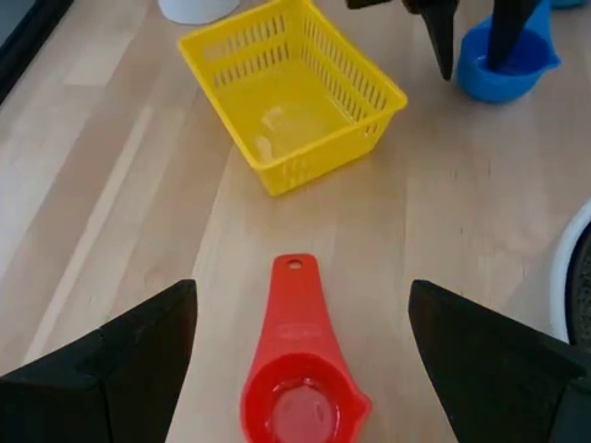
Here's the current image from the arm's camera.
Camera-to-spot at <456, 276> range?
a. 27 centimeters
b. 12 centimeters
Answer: a
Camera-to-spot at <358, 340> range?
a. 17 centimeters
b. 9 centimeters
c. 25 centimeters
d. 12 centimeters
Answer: c
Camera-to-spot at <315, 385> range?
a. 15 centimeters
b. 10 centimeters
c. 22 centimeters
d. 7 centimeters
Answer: c
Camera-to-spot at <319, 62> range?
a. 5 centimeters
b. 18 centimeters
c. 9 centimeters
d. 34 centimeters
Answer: d
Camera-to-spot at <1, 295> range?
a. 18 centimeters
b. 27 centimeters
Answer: b
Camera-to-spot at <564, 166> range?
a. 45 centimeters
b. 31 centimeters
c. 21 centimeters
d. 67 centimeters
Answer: b
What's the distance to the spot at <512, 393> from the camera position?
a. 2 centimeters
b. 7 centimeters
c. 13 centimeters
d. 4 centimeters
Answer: b
